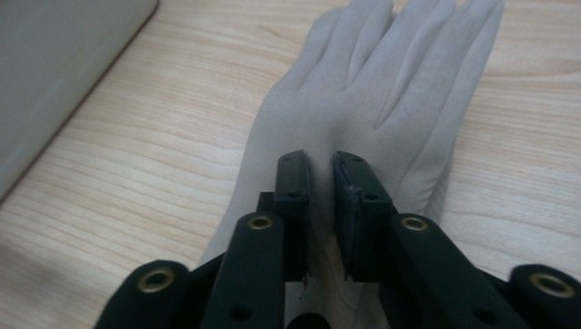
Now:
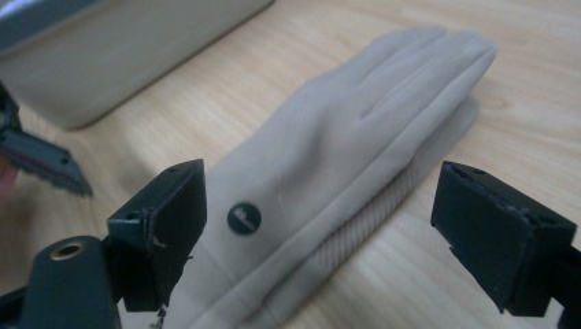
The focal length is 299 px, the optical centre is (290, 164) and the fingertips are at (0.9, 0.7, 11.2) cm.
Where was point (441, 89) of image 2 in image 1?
[459, 67]
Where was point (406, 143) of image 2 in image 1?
[439, 144]
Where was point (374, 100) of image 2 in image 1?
[384, 101]
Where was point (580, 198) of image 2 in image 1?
out of view
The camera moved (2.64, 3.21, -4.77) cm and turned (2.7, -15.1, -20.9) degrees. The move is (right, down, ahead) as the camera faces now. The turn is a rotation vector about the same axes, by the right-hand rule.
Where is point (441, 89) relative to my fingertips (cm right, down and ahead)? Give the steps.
Same point in image 1: (459, 67)
Lens distortion: small
With the camera's turn undone = (459, 67) rotated by (-2.7, 15.1, 20.9) degrees = (610, 159)
Disparity in x = 610 − 441 = 169 px
Pixels from centre = 610 − 290 = 320 px
Depth = (focal length × move right − pixels from centre × move ahead) / disparity = (299 × 2.64 − 320 × (-4.77)) / 169 = (789.36 − (-1526.4)) / 169 = 2315.76 / 169 = 13.7 cm
Right of the camera = (x − centre x) × depth / focal length = (441 − 290) × 13.7 / 299 = 6.9 cm
Down from the camera = (y − centre y) × depth / focal length = (89 − 164) × 13.7 / 299 = -3.4 cm
Offset = (right, down, depth) − fingertips = (6.9, -3.4, 13.7) − (0.9, 0.7, 11.2) = (6.0, -4.1, 2.5) cm
Would closing now pinch that exact spot? no
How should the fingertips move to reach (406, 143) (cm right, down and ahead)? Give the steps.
Same point in image 1: (439, 144)
Lens distortion: small
With the camera's turn undone = (439, 144) rotated by (-2.7, 15.1, 20.9) degrees = (548, 237)
Disparity in x = 548 − 406 = 142 px
Pixels from centre = 548 − 290 = 258 px
Depth = (focal length × move right − pixels from centre × move ahead) / disparity = (299 × 2.64 − 258 × (-4.77)) / 142 = (789.36 − (-1230.66)) / 142 = 2020.02 / 142 = 14.2 cm
Right of the camera = (x − centre x) × depth / focal length = (406 − 290) × 14.2 / 299 = 5.5 cm
Down from the camera = (y − centre y) × depth / focal length = (143 − 164) × 14.2 / 299 = -1.0 cm
Offset = (right, down, depth) − fingertips = (5.5, -1.0, 14.2) − (0.9, 0.7, 11.2) = (4.6, -1.7, 3.0) cm
Would closing now pinch that exact spot? no
